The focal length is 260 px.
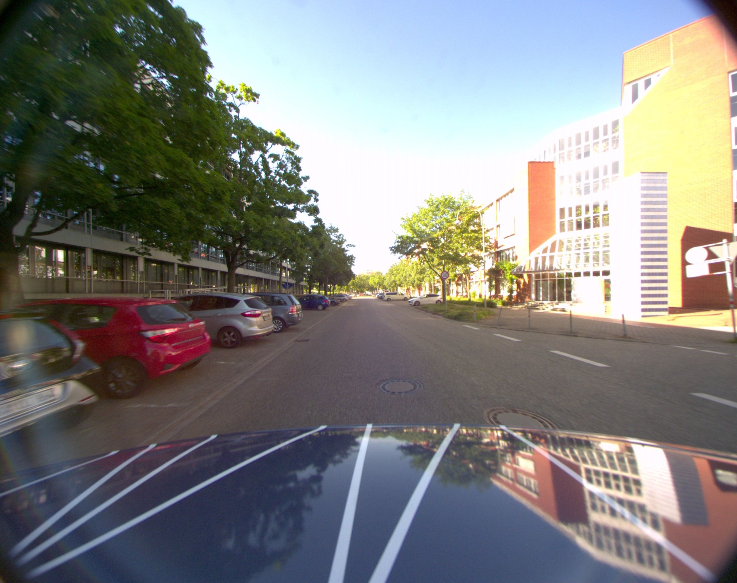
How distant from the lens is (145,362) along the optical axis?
12.7 feet

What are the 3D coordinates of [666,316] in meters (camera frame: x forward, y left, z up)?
(15.12, -17.33, -1.28)

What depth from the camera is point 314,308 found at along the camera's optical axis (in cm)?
2456

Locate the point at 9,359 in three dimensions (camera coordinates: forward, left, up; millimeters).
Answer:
(2517, 3502, -632)

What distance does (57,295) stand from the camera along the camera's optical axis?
14714 millimetres

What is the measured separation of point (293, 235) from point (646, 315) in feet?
69.3

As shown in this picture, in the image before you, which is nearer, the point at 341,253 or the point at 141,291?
the point at 141,291

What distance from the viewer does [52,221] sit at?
51.2 feet

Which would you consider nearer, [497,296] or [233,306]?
[233,306]

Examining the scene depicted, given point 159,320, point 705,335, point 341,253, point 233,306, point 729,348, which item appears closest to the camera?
point 159,320

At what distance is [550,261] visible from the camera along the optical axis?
84.9ft

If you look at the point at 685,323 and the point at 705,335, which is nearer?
the point at 705,335

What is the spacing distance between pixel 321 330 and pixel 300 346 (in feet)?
12.2

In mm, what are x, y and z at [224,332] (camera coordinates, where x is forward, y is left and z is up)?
(8110, 4563, -1194)

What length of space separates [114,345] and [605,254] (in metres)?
32.7

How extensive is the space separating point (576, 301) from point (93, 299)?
38.2m

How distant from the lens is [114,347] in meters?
3.80

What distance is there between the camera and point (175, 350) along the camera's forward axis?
437cm

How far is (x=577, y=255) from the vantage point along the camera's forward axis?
27512 mm

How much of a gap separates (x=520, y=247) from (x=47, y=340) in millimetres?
33105

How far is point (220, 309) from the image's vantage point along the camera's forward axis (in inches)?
292

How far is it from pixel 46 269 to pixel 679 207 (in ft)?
133

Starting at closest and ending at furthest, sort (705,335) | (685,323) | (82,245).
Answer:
1. (705,335)
2. (685,323)
3. (82,245)
